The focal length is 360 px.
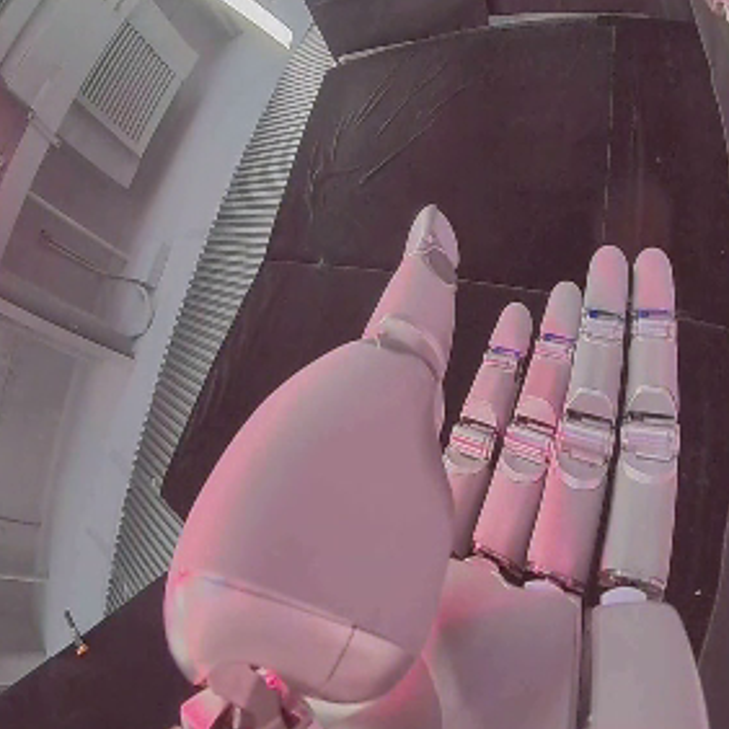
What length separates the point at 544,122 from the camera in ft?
2.497

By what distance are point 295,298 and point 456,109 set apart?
2.165ft

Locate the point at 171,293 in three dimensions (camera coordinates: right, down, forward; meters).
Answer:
(-0.943, -0.271, 1.557)

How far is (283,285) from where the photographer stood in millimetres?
1044

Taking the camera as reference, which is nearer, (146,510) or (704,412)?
(704,412)

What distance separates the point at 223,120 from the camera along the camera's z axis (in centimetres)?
179.5

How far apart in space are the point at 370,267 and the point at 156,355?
115.7cm

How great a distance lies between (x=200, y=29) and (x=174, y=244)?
1.362 meters

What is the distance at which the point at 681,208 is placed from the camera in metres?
0.537

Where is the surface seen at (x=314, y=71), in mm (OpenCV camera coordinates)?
(-274, -1170, 1506)

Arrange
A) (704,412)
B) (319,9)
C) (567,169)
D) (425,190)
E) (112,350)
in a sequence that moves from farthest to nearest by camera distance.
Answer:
(112,350) > (319,9) > (425,190) > (567,169) > (704,412)

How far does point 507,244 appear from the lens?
727 millimetres

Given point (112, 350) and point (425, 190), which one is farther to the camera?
point (112, 350)

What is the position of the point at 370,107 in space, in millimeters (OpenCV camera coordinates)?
(11, -716, 1089)

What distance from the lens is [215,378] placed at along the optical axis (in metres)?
1.076

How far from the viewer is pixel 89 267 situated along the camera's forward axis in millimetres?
1670

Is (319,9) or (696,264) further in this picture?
(319,9)

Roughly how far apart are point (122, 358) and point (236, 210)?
83.3cm

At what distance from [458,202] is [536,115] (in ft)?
1.038

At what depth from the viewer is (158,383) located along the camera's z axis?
1421 mm

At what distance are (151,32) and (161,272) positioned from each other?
50.30 inches

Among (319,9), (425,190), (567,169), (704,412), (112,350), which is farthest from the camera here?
(112,350)

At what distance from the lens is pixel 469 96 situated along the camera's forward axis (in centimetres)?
90.3
